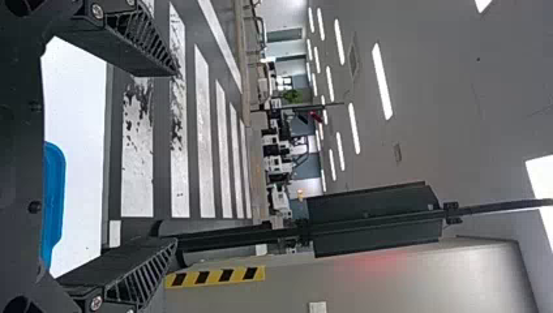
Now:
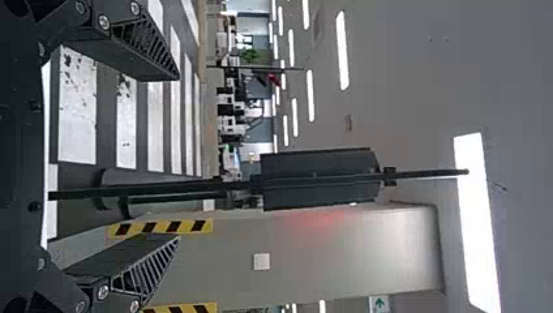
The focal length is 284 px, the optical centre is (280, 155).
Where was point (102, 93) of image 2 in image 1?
[157, 149]
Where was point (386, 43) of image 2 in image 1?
[428, 68]
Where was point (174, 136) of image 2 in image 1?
[223, 181]
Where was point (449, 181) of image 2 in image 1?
[529, 213]
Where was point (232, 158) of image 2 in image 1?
[281, 197]
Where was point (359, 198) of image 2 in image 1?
[420, 239]
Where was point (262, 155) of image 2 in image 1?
[308, 198]
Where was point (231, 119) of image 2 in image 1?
[277, 158]
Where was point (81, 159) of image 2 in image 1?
[141, 213]
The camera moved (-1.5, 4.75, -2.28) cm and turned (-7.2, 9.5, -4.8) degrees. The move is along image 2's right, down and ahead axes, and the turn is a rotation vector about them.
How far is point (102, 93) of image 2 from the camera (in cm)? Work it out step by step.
In image 1: (157, 149)
Lens distortion: small
Without the rotation = (157, 149) rotated by (7.2, -9.5, 4.8) degrees = (97, 97)
Parallax in x = 97 - 102 = -5 px, too small to triangulate
Depth ≈ 217.0 cm
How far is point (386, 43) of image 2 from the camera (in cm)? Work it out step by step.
In image 1: (428, 68)
Lens distortion: small
Without the rotation = (428, 68) rotated by (7.2, -9.5, 4.8) degrees = (385, 46)
Parallax in y = 46 - 43 = 3 px, too small to triangulate
Depth ≈ 325.5 cm
